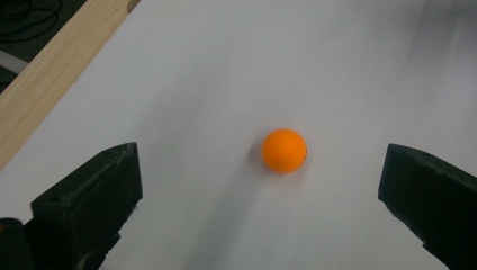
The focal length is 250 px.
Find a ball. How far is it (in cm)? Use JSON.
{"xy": [285, 150], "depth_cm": 21.0}
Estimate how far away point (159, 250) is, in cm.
21.9
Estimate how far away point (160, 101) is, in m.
0.275
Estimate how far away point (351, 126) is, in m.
0.255
